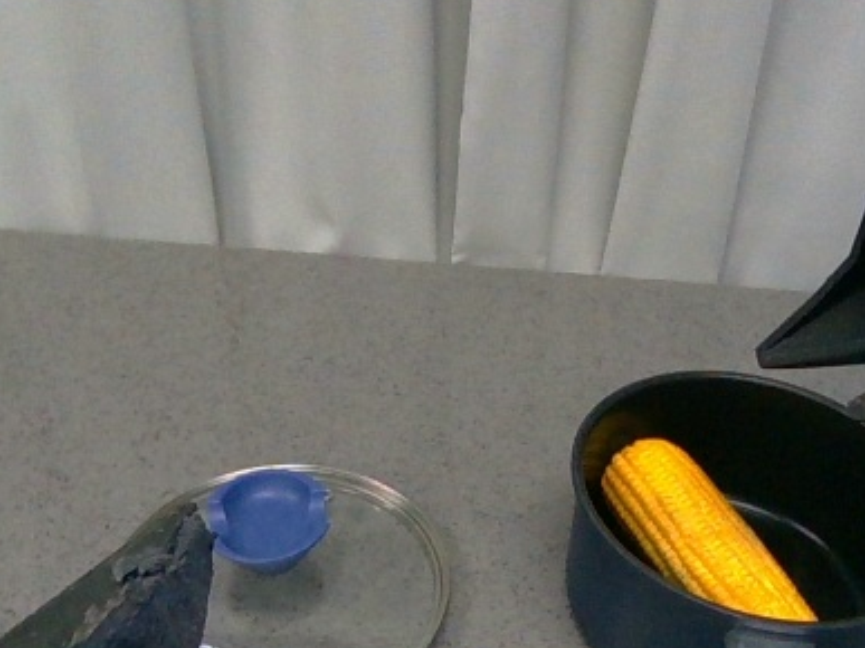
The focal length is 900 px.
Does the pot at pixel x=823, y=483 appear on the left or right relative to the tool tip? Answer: right
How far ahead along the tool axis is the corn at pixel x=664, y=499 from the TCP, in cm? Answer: 26.1
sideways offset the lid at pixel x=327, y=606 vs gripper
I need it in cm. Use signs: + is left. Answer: +8.9
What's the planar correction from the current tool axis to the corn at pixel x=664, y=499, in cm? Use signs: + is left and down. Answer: [-7.2, +19.8]
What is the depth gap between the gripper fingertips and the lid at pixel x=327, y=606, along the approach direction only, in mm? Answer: 236
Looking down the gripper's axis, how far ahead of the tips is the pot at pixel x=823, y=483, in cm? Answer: 29.3
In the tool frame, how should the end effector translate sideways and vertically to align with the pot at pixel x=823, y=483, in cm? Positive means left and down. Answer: [-16.2, +21.3]
